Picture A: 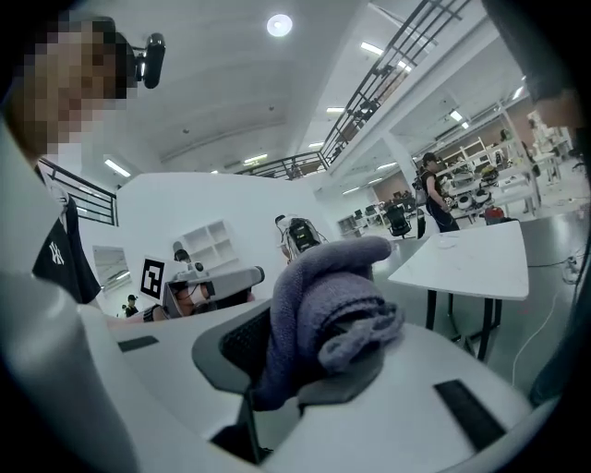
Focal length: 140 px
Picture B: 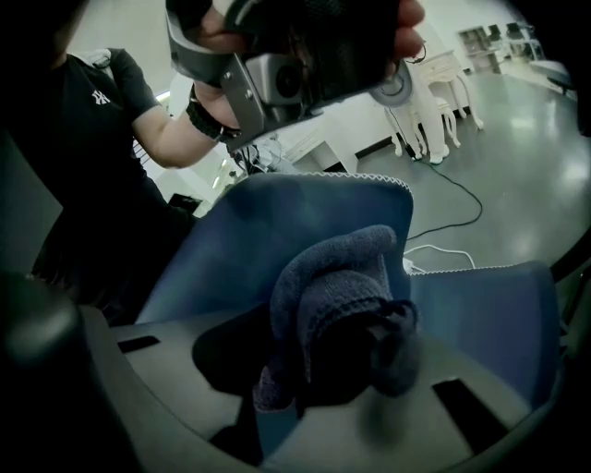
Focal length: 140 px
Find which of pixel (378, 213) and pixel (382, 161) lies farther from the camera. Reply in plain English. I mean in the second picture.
Of pixel (378, 213) and pixel (382, 161), the one with the larger depth is pixel (382, 161).
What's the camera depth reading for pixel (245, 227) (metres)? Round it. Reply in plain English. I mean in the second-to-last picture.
In camera coordinates, pixel (245, 227) has a depth of 2.3 metres.
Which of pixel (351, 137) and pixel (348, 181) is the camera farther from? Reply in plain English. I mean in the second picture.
Given pixel (351, 137) and pixel (348, 181), the farther one from the lens is pixel (351, 137).
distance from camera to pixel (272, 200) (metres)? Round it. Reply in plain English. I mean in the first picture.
The depth of pixel (272, 200) is 2.6 metres.
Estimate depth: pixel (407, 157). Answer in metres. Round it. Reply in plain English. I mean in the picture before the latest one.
Measured from the camera, pixel (407, 157) is 2.1 metres away.
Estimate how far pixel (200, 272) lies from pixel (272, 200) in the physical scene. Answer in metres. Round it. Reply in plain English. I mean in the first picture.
Straight-line distance, pixel (272, 200) to pixel (200, 272): 2.4 metres.
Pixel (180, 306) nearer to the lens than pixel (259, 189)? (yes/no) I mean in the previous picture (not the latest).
yes
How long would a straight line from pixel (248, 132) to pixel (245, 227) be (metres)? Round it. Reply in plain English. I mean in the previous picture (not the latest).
The actual distance between pixel (248, 132) and pixel (245, 227) is close to 5.2 metres.
